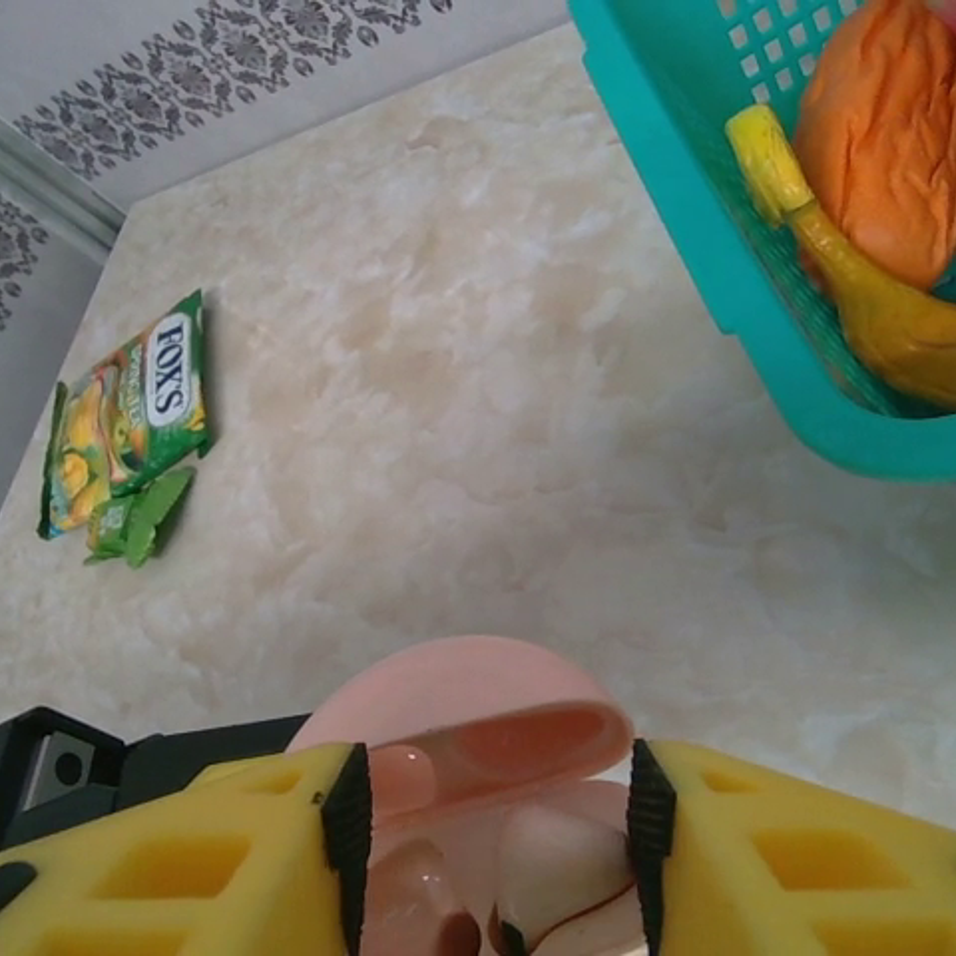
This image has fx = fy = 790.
how much sideways and how much vertical for the gripper to target the teal basket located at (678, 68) Answer: Just 0.074 meters right and 0.088 meters up.
Approach-axis distance from fingertips to the teal basket, please. Answer: About 0.289 meters along the axis.
